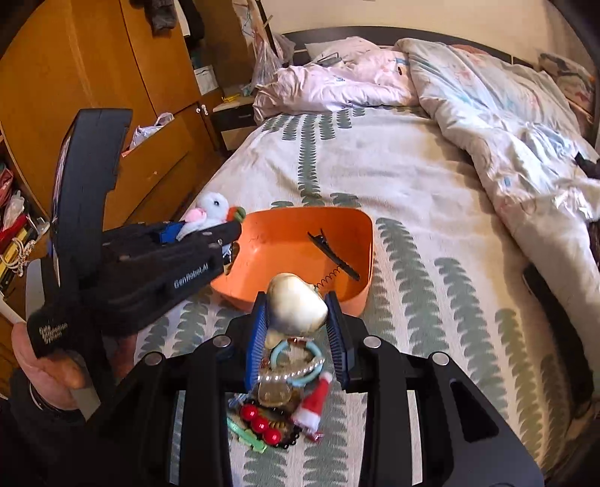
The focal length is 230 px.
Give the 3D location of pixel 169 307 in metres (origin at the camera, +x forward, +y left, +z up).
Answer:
(0.095, 0.060, -0.032)

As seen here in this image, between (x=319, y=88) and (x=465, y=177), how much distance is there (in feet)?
2.12

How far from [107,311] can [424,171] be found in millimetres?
537

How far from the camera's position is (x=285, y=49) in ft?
3.49

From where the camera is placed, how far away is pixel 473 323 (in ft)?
0.69

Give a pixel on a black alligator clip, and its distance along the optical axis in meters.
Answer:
(332, 255), 0.334 meters

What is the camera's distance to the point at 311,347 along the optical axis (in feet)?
0.81

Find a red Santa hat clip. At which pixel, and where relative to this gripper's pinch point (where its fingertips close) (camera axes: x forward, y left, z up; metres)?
[315,403], offset (0.057, -0.018, -0.122)

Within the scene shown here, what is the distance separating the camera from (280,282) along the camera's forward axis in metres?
0.11

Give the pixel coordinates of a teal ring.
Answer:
(296, 352)

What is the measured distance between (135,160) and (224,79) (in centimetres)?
118.3

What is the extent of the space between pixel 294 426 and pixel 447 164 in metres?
0.56

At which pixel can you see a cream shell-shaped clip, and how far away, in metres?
(297, 304), 0.100 metres

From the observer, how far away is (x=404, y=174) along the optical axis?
1.434ft

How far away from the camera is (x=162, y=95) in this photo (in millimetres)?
1003

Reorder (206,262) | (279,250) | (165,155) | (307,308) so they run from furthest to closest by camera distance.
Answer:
(165,155), (279,250), (206,262), (307,308)

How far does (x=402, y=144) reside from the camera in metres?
0.55

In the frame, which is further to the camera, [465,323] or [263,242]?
[263,242]

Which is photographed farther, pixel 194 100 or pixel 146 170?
pixel 194 100

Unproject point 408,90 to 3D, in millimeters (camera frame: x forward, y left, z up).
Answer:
(734, -467, 625)

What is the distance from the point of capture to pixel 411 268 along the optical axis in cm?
27.9
